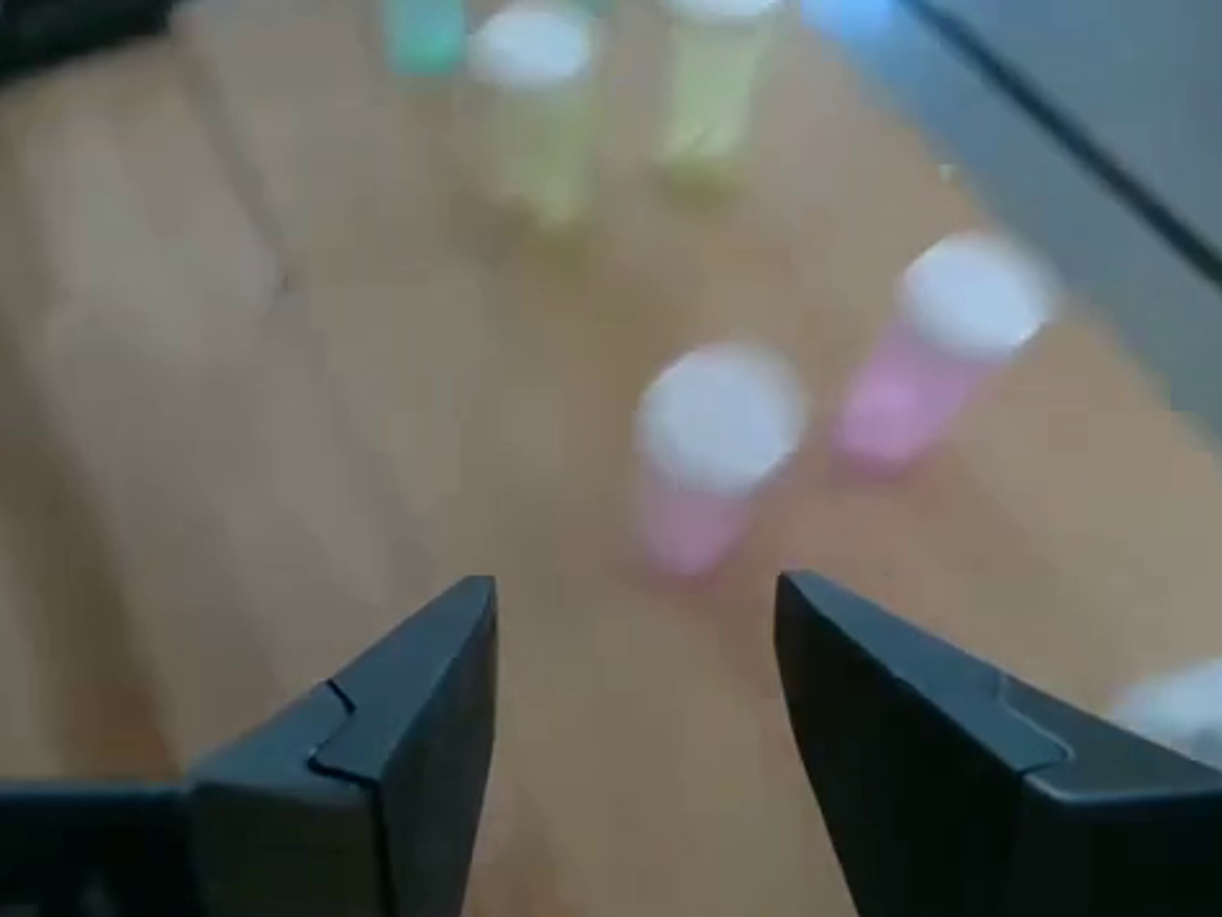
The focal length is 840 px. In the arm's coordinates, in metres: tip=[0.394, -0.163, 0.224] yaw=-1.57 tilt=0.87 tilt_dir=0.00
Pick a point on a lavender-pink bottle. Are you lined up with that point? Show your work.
Lavender-pink bottle: at (974, 294)
Spot straight below the gripper: (619, 732)
Offset right in the picture ≈ 0.068 m
Offset up in the picture ≈ 0.072 m
Picture right, in the arm's axes = (cos(yaw), sin(yaw)) = (cos(-1.57), sin(-1.57)) = (0.001, -1.000)
Picture up, in the arm's axes = (-sin(yaw), cos(yaw)) = (1.000, 0.001)
Move = offset right × picture right + offset up × picture up = 0.068 × (0.001, -1.000) + 0.072 × (1.000, 0.001) = (0.072, -0.068) m
Target = tip + move = (0.394, -0.163) + (0.072, -0.068) = (0.466, -0.231) m
Length of the move = √(0.072² + (-0.068)²) = 0.099 m
Lined up (within 0.02 m)? 0.099 ≥ 0.02, so no
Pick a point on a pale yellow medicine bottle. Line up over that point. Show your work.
Pale yellow medicine bottle: at (535, 39)
Spot straight below the gripper: (619, 732)
Offset right in the picture ≈ -0.020 m
Offset up in the picture ≈ 0.143 m
Picture right, in the arm's axes = (cos(yaw), sin(yaw)) = (cos(-1.57), sin(-1.57)) = (0.001, -1.000)
Picture up, in the arm's axes = (-sin(yaw), cos(yaw)) = (1.000, 0.001)
Move = offset right × picture right + offset up × picture up = -0.020 × (0.001, -1.000) + 0.143 × (1.000, 0.001) = (0.143, 0.020) m
Target = tip + move = (0.394, -0.163) + (0.143, 0.020) = (0.537, -0.143) m
Length of the move = √(0.143² + 0.020²) = 0.144 m
Already lined up (within 0.02 m)? 0.144 ≥ 0.02, so no
